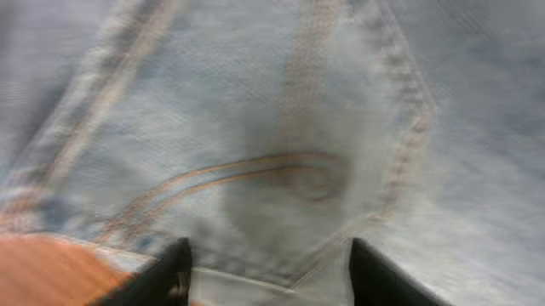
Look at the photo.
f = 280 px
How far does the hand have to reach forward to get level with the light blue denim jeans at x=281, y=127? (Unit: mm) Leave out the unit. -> 52
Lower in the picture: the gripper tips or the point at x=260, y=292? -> The point at x=260, y=292.
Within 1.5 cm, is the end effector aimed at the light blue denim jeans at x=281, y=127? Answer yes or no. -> No.
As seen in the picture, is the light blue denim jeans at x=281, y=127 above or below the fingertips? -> Above.
